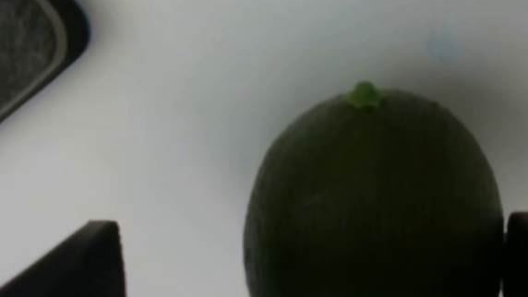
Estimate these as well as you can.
In the gripper's frame, the green fruit at (374, 219) sits relative to its pointing line, up or down, at 1.6 cm up.
The green fruit at (374, 219) is at a depth of 10.1 cm.
The horizontal offset in the image from the tool tip to the green fruit at (374, 219) is 1.0 cm to the right.
